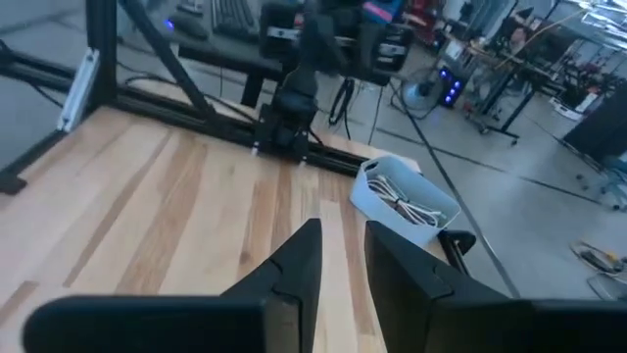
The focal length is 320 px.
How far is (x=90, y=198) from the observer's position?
45.0cm

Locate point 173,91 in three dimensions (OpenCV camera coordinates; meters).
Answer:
(-0.320, -0.198, 0.730)

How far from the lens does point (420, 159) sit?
322.7cm

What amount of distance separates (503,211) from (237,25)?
2.945 meters

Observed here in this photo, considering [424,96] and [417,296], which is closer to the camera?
[417,296]

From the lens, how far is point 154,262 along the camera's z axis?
41.2cm

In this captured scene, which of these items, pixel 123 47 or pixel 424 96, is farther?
pixel 424 96

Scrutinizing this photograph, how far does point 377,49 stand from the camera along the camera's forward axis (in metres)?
0.388

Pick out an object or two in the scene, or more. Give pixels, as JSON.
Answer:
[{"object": "cables", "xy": [402, 204]}]

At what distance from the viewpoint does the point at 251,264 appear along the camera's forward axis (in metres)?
0.463

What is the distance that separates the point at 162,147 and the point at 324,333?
0.428 m

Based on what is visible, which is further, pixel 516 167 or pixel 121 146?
pixel 516 167

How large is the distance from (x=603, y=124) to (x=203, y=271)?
6.485 metres

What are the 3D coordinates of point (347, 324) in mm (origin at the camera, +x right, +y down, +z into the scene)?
(47, 203, 445)

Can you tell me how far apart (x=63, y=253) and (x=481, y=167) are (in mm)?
3971

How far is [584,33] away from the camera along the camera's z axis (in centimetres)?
448.0

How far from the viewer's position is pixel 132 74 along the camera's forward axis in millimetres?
711

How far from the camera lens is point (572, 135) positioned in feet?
17.298
